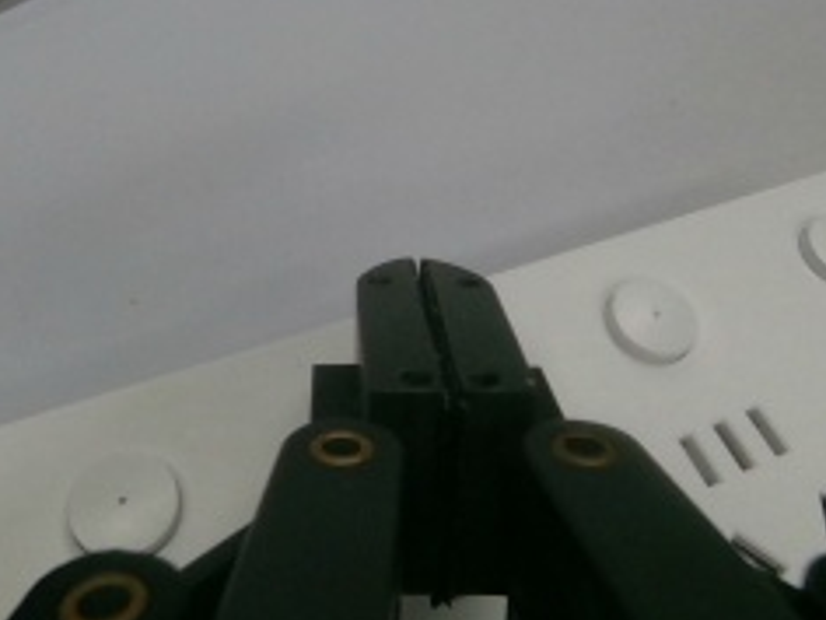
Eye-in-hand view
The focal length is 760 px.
To move the white power strip toward the middle of the image, do I slide it right or left?
A. left B. right
Answer: A
A point further along the ray from the round white button located at (652, 313) past the white power strip lies on which side of the white power strip, left or right?
A. left B. right
Answer: B
